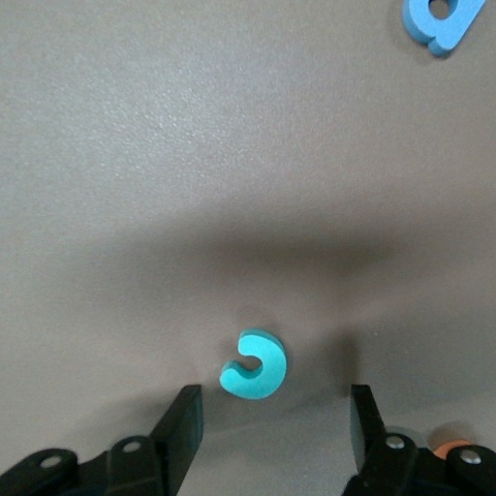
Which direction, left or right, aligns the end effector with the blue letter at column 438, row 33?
The answer is right.

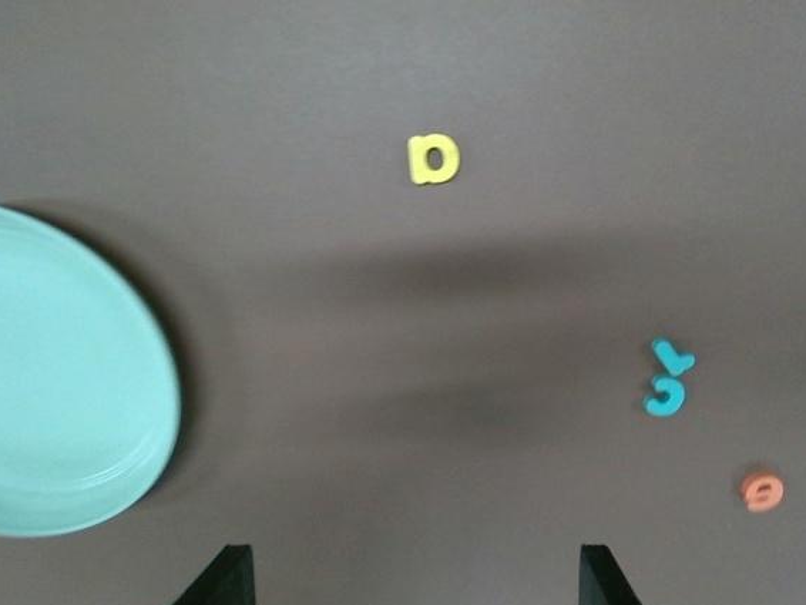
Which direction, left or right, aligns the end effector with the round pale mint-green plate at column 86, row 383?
The answer is left.

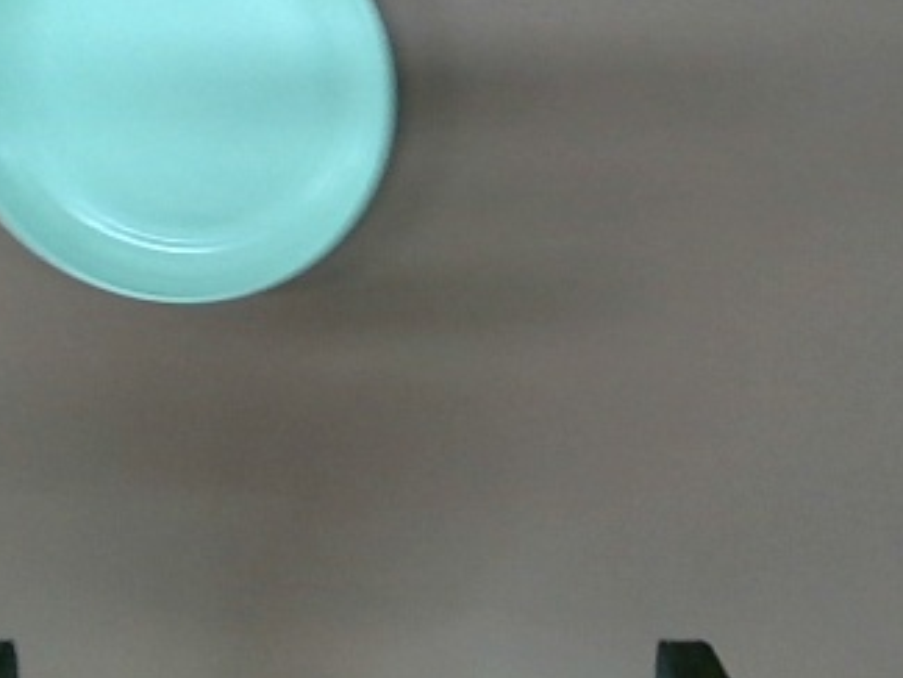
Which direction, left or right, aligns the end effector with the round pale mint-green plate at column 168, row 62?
The answer is left.

